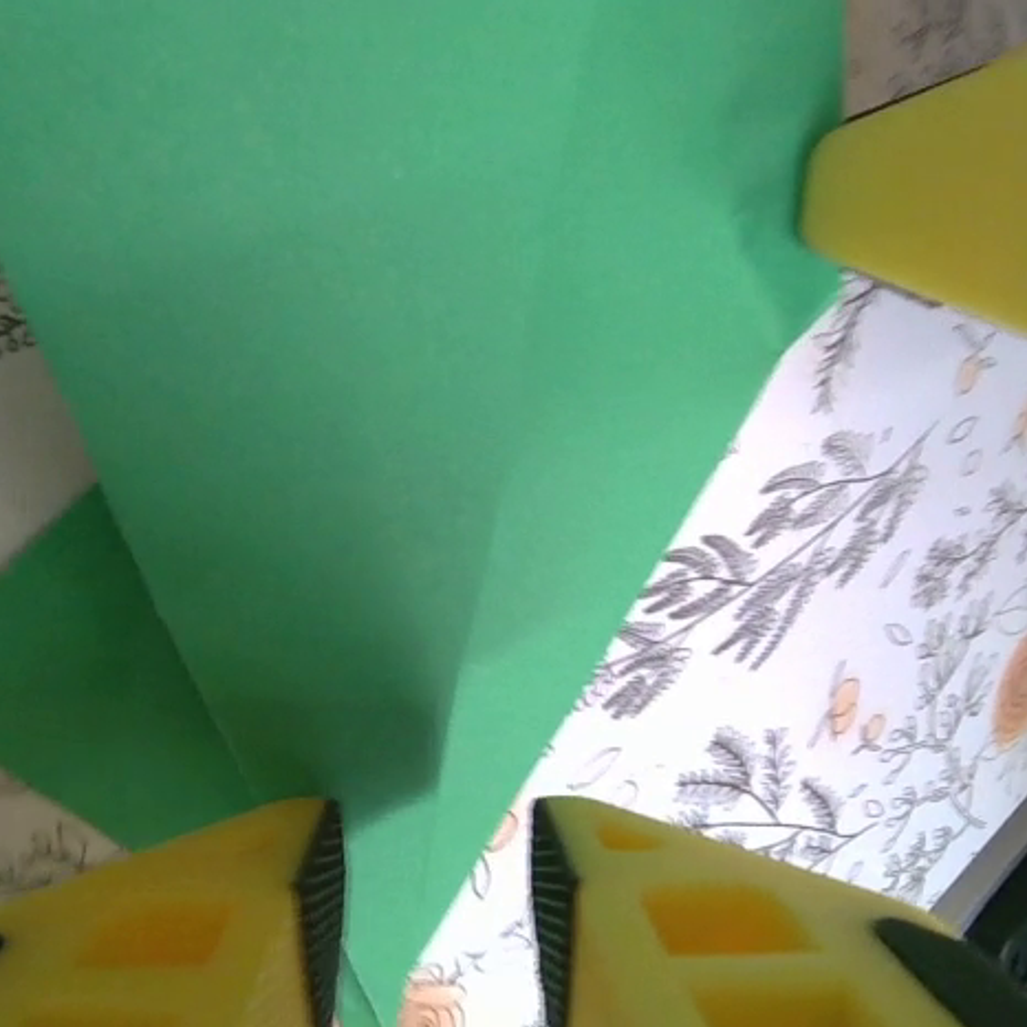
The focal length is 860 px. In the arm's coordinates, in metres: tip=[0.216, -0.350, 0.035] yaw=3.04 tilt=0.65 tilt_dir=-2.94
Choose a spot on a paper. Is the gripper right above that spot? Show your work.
Paper: at (371, 386)
Where the gripper would land: (353, 764)
Gap right in the image: about 0.002 m
Gap up in the image: about 0.047 m
Image right, in the arm's axes = (cos(yaw), sin(yaw)) = (cos(3.04), sin(3.04)) = (-0.995, 0.101)
Image up, in the arm's axes = (-sin(yaw), cos(yaw)) = (-0.101, -0.995)
Move = gap right * image right + gap up * image up = 0.002 * (-0.995, 0.101) + 0.047 * (-0.101, -0.995) = (-0.007, -0.047) m
Goal = tip + move = (0.216, -0.350) + (-0.007, -0.047) = (0.209, -0.397) m
Length of the move = sqrt((-0.007)^2 + (-0.047)^2) = 0.048 m
Lined up (within 0.02 m)? 0.048 >= 0.02, so no
